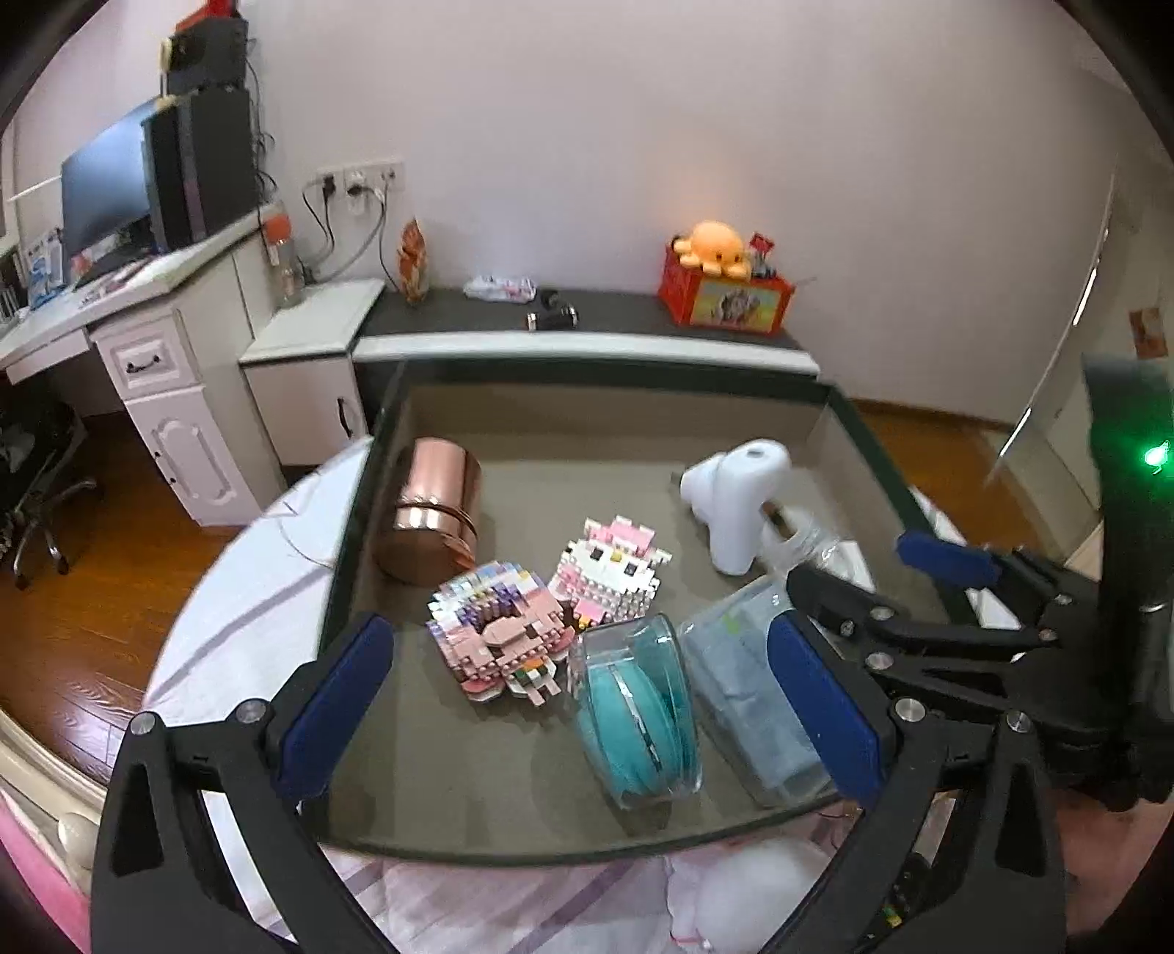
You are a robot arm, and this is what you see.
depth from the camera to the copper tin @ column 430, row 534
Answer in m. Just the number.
0.174

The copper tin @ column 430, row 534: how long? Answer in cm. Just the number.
6.6

